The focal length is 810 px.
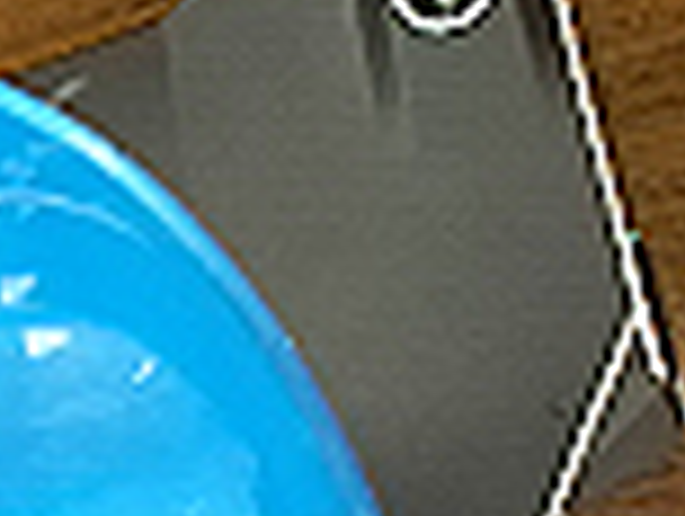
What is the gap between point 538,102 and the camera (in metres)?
0.445

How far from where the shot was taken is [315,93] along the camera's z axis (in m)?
0.467

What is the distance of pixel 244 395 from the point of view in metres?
0.147

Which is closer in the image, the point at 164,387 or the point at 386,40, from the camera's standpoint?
the point at 164,387

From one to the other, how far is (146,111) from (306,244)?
157 millimetres

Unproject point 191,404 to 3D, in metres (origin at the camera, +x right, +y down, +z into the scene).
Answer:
(-0.030, 0.030, 0.159)

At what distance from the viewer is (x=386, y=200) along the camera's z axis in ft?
1.480

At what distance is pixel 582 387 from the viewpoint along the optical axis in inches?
16.59

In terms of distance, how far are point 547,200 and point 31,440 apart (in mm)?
328

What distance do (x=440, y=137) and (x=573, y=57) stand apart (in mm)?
78

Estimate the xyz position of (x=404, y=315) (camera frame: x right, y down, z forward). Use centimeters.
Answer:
(3.2, 3.1, 44.2)

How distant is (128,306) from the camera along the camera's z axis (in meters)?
0.154

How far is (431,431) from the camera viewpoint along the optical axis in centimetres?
43.2

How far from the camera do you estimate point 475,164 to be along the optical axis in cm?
44.5

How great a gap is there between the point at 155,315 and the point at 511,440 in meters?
0.307

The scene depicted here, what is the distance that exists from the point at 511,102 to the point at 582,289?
104 millimetres

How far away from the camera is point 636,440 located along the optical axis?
438 mm

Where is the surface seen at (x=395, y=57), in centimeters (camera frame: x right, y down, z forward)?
(2.8, -11.1, 45.7)

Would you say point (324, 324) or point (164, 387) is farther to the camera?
point (324, 324)

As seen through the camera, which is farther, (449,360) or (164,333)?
(449,360)

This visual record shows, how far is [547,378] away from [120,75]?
0.342 m
